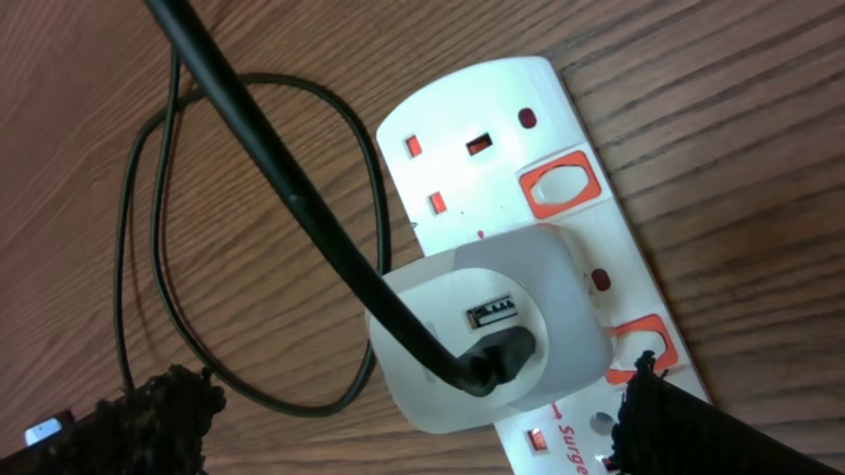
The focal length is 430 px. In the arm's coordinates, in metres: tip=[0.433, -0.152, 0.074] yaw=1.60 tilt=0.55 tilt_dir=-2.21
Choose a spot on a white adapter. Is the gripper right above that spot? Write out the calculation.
White adapter: at (503, 283)
Going straight down, the gripper lands at: (456, 357)
Offset right in the image ≈ 0.013 m
Offset up in the image ≈ 0.022 m
Image right, in the arm's axes = (cos(yaw), sin(yaw)) = (cos(1.60), sin(1.60)) = (-0.029, 1.000)
Image up, in the arm's axes = (-sin(yaw), cos(yaw)) = (-1.000, -0.029)
Move = offset right * image right + offset up * image up = 0.013 * (-0.029, 1.000) + 0.022 * (-1.000, -0.029) = (-0.022, 0.012) m
Goal = tip + move = (0.433, -0.152) + (-0.022, 0.012) = (0.411, -0.140) m
Distance to move = sqrt((-0.022)^2 + 0.012^2) = 0.025 m
Lined up (within 0.02 m)? 0.025 >= 0.02, so no
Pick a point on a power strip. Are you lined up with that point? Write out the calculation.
Power strip: at (497, 172)
Going straight down, the gripper lands at: (456, 357)
Offset right in the image ≈ 0.001 m
Offset up in the image ≈ 0.051 m
Image right, in the arm's axes = (cos(yaw), sin(yaw)) = (cos(1.60), sin(1.60)) = (-0.029, 1.000)
Image up, in the arm's axes = (-sin(yaw), cos(yaw)) = (-1.000, -0.029)
Move = offset right * image right + offset up * image up = 0.001 * (-0.029, 1.000) + 0.051 * (-1.000, -0.029) = (-0.051, 0.000) m
Goal = tip + move = (0.433, -0.152) + (-0.051, 0.000) = (0.382, -0.152) m
Distance to move = sqrt((-0.051)^2 + 0.000^2) = 0.051 m
Lined up (within 0.02 m)? 0.051 >= 0.02, so no
